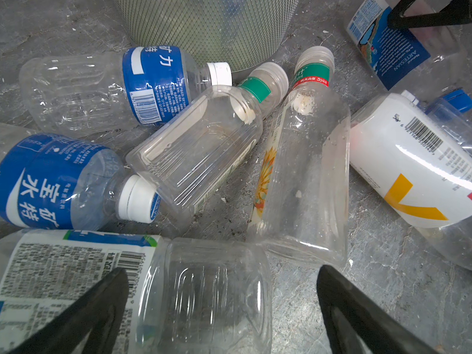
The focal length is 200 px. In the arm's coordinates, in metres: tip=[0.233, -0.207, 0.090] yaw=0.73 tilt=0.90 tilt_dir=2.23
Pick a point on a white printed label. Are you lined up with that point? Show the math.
White printed label: pixel (69, 291)
Where the gripper would land if it went straight down: (219, 279)
Gap right in the picture ≈ -0.076 m
Gap up in the picture ≈ -0.004 m
Picture right, in the arm's axes = (cos(yaw), sin(yaw)) = (cos(0.73), sin(0.73)) = (0.745, 0.667)
Picture up, in the arm's axes = (-sin(yaw), cos(yaw)) = (-0.667, 0.745)
Move = gap right * picture right + gap up * picture up = -0.076 * (0.745, 0.667) + (-0.004) * (-0.667, 0.745) = (-0.054, -0.054) m
Target = tip + move = (0.233, -0.207) + (-0.054, -0.054) = (0.179, -0.261) m
Length of the move = sqrt((-0.054)^2 + (-0.054)^2) = 0.076 m
Lined up (within 0.02 m)? 0.076 >= 0.02, so no
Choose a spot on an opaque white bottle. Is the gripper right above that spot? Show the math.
Opaque white bottle: pixel (419, 171)
Where the gripper would land if it went straight down: (219, 279)
Gap right in the picture ≈ 0.156 m
Gap up in the picture ≈ 0.068 m
Picture right, in the arm's axes = (cos(yaw), sin(yaw)) = (cos(0.73), sin(0.73)) = (0.745, 0.667)
Picture up, in the arm's axes = (-sin(yaw), cos(yaw)) = (-0.667, 0.745)
Move = gap right * picture right + gap up * picture up = 0.156 * (0.745, 0.667) + 0.068 * (-0.667, 0.745) = (0.071, 0.155) m
Target = tip + move = (0.233, -0.207) + (0.071, 0.155) = (0.304, -0.052) m
Length of the move = sqrt(0.071^2 + 0.155^2) = 0.170 m
Lined up (within 0.02 m)? 0.170 >= 0.02, so no
